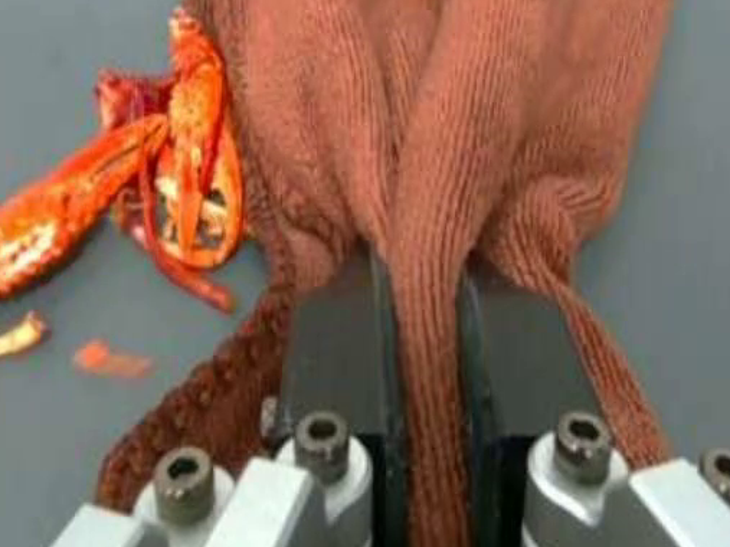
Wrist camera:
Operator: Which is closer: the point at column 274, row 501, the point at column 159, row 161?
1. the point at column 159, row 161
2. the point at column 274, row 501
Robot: 2
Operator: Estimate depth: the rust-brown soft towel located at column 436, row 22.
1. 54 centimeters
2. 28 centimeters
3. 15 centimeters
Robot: 3
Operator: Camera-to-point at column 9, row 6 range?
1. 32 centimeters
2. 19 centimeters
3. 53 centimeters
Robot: 2
